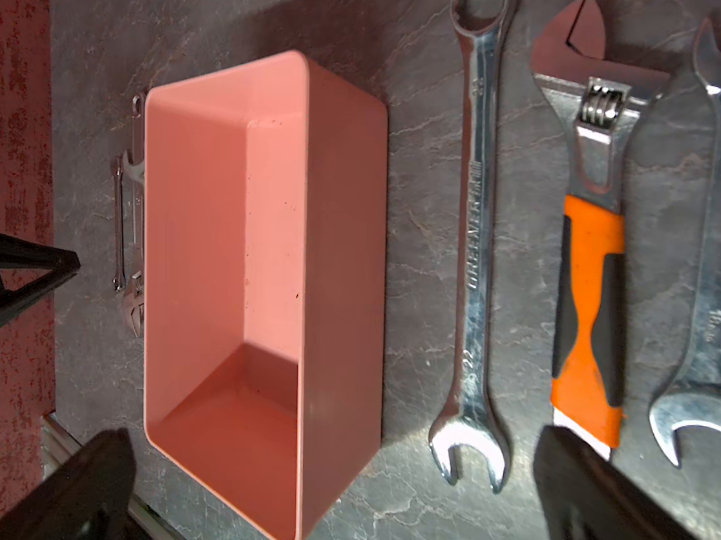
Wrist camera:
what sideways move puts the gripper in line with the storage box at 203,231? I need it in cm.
left 10 cm

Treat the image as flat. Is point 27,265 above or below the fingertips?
above

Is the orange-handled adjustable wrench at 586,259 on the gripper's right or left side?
right

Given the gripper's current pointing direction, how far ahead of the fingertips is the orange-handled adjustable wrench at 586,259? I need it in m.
approx. 0.10 m

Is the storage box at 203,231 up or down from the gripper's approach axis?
down

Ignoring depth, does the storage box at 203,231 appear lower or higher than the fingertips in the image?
higher

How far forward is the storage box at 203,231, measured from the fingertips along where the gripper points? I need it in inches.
approx. 9 in

